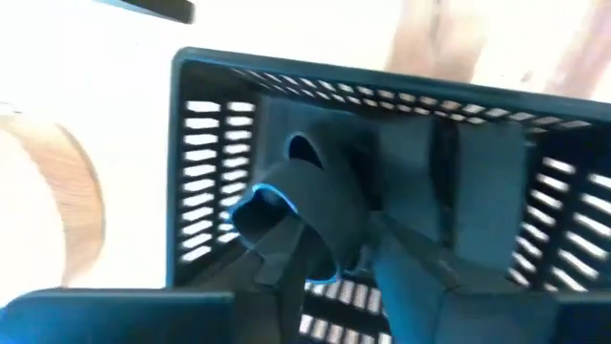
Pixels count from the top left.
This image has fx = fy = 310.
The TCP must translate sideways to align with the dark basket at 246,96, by 3.9 centimeters to the left.
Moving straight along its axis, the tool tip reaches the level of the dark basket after 5.4 centimeters.
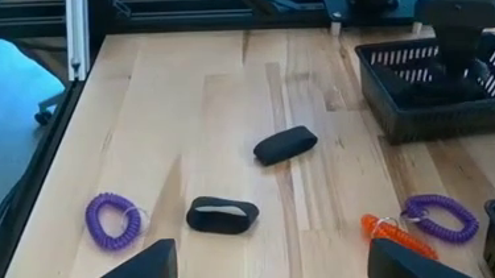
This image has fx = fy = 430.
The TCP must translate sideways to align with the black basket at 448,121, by 17.6 centimeters to the right.
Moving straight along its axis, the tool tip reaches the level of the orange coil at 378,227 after 20.1 centimeters.
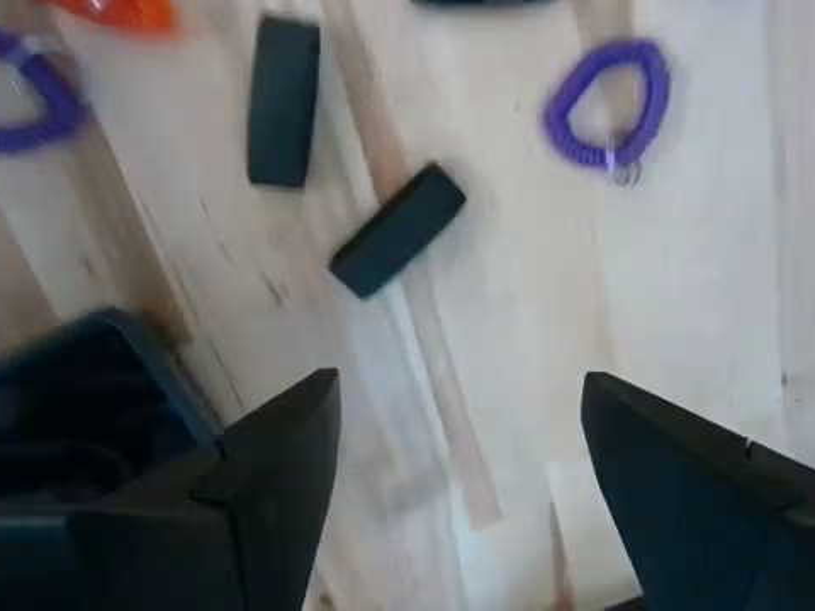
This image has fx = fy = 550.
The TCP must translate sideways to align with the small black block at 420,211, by 1.0 centimeters to the left.
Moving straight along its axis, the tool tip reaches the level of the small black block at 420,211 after 11.5 centimeters.
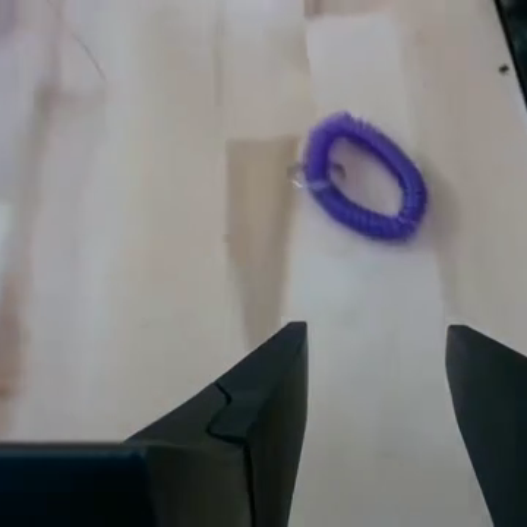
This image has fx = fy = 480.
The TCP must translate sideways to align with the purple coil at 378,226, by 0.8 centimeters to the right.
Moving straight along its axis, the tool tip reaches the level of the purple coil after 8.0 centimeters.
